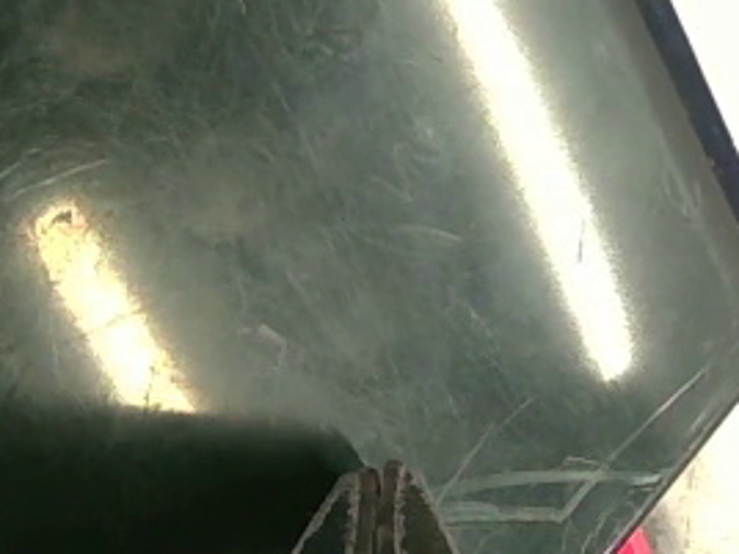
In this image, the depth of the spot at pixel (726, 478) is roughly 19.0 inches.
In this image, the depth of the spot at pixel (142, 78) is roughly 5.5 inches.
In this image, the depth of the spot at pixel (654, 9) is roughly 7.4 inches.
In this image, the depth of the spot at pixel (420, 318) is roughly 6.4 inches.
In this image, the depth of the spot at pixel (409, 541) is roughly 4.5 inches.
